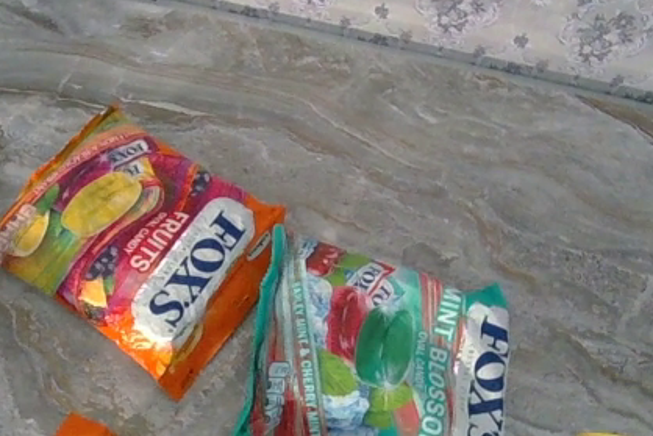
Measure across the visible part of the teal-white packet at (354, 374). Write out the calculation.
Actual size ≈ 13.4 cm
Edge pixels: (253, 349), (503, 412)
Size in the image = √((503 - 253)² + (412 - 349)²) = 258 px
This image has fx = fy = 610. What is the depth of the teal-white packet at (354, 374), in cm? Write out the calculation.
Distance = focal length · actual size / size in the image = 610 · 13.4 / 258 = 31.7 cm
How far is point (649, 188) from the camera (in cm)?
43.9
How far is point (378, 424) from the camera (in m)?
0.303
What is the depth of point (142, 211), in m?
0.365
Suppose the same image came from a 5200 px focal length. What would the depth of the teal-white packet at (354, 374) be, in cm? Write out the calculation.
Distance = focal length · actual size / size in the image = 5200 · 13.4 / 258 = 270.1 cm
